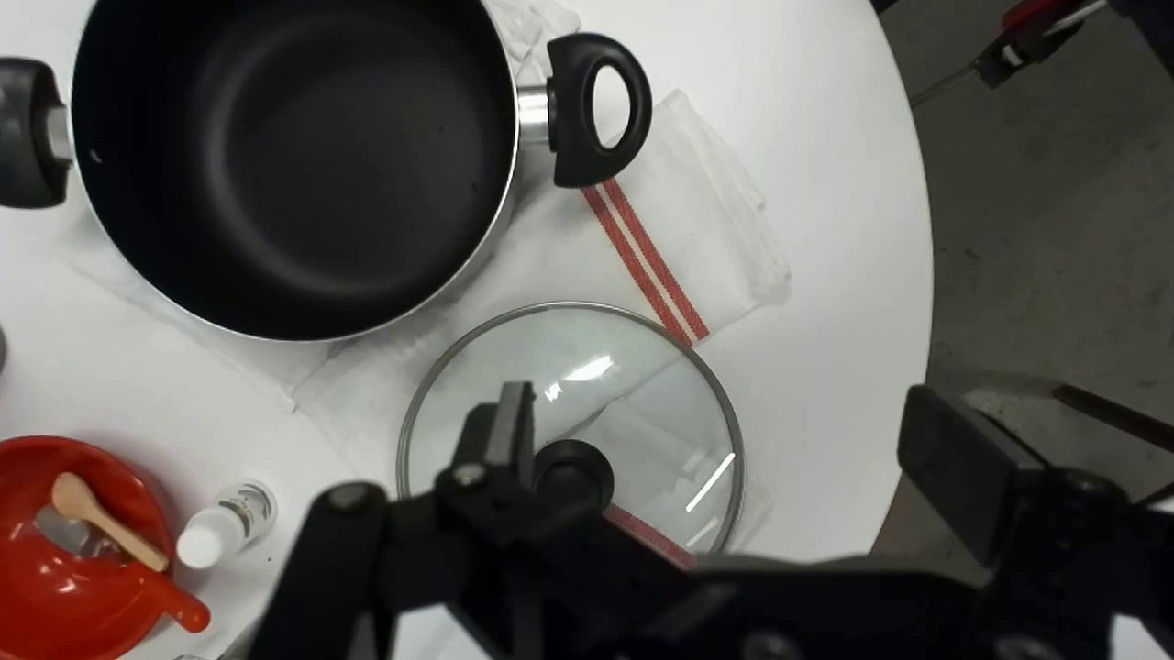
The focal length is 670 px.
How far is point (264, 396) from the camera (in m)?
0.498
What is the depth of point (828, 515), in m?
0.508
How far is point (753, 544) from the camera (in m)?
0.510
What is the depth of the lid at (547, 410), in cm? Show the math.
Actual size: about 24.1 cm
Endpoints: (423, 382), (742, 454)
Size in pixels = sqrt((742 - 423)^2 + (454 - 382)^2) = 327 px
Depth = focal length * actual size / size in pixels = 670 * 24.1 / 327 = 49.4 cm
